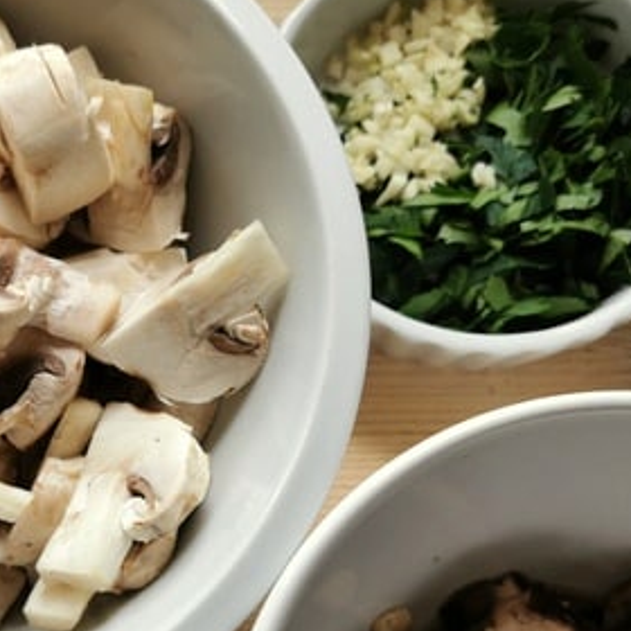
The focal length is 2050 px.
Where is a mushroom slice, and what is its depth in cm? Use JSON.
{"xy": [116, 510], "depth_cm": 37.2}
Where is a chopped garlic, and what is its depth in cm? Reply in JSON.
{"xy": [409, 91], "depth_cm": 46.5}
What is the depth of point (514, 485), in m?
0.386
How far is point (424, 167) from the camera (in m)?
0.457
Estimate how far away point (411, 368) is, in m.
0.454
